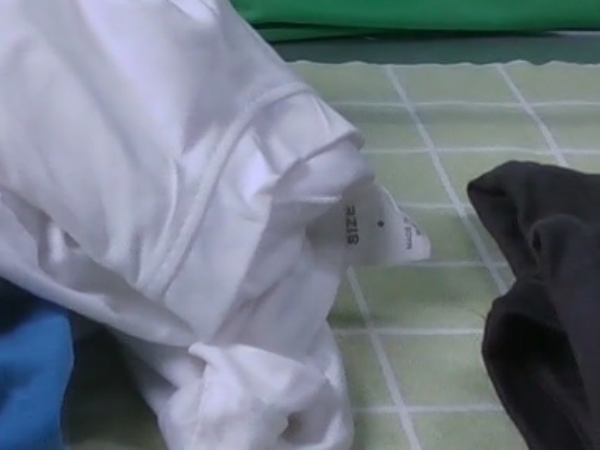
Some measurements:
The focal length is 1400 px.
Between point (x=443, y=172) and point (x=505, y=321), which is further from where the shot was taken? Point (x=443, y=172).
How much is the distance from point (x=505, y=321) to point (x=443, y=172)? Approx. 0.15 m.
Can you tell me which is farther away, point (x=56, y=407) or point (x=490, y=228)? Point (x=490, y=228).
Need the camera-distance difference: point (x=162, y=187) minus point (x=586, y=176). Approx. -0.14 m.
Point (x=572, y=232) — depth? Approx. 0.38 m.
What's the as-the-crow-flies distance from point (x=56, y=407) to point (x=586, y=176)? Approx. 0.24 m.
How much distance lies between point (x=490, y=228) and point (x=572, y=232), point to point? Approx. 0.09 m.
